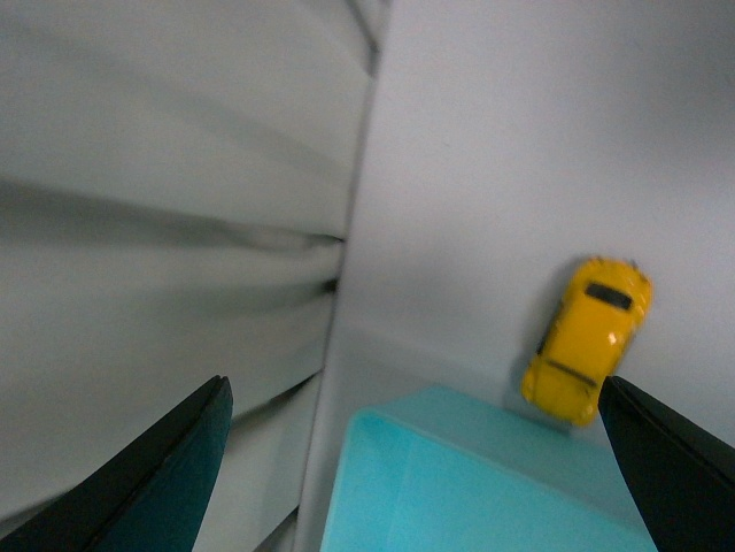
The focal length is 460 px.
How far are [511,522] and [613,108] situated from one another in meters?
0.295

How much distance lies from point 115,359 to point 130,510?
0.125 m

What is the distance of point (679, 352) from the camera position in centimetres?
27.9

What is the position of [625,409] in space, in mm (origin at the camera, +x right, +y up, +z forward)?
(52, -25, 91)

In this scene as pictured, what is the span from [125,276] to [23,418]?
2.26 inches

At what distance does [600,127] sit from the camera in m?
0.304

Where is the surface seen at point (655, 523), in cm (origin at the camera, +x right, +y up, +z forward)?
(5.3, -4.5, 8.4)

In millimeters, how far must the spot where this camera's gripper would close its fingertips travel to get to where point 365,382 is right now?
291

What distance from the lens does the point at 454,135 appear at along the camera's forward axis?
34.9 cm

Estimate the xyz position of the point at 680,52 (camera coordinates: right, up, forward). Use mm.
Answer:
(195, 143, 282)

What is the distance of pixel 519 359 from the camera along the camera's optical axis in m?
0.327

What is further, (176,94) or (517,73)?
(517,73)

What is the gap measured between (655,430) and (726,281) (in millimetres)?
248

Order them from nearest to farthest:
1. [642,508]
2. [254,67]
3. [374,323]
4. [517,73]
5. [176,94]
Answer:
1. [642,508]
2. [176,94]
3. [254,67]
4. [517,73]
5. [374,323]

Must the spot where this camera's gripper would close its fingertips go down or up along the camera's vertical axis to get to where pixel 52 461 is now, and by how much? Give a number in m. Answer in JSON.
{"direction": "down", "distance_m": 0.040}

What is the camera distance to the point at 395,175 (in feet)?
1.218

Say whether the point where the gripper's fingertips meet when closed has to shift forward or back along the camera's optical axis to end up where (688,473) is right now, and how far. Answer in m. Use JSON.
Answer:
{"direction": "back", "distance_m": 0.026}

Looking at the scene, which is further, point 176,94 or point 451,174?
point 451,174

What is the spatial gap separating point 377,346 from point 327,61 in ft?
0.708

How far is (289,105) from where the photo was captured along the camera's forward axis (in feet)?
0.800

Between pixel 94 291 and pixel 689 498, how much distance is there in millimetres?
177

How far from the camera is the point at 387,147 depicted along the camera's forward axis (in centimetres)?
37.3

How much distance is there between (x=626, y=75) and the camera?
11.67 inches

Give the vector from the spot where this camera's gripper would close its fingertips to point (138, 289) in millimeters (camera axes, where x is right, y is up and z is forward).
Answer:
(-100, 19, 79)

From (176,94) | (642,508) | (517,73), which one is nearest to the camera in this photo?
(642,508)

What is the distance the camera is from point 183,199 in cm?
18.2
